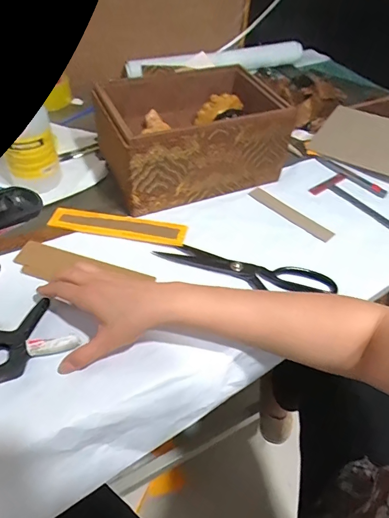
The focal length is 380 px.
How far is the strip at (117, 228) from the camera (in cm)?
55.5
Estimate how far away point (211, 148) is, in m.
0.565
